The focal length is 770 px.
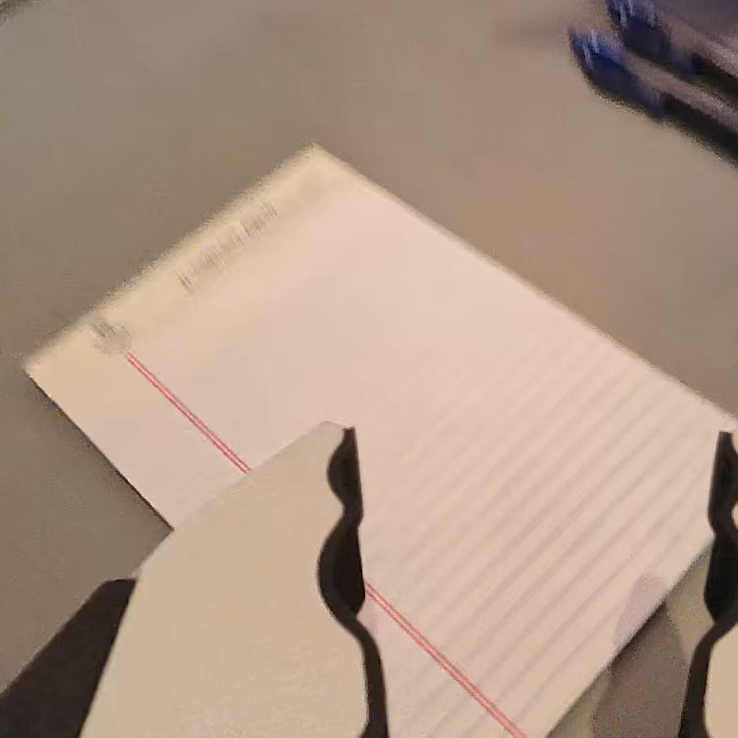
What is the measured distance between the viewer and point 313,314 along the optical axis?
0.883 ft

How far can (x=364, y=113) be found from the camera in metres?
0.324

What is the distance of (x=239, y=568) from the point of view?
96 millimetres

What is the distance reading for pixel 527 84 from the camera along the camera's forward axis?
12.24 inches

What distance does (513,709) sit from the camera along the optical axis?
0.175 m

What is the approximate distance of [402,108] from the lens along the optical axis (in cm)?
32.1

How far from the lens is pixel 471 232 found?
0.273 metres
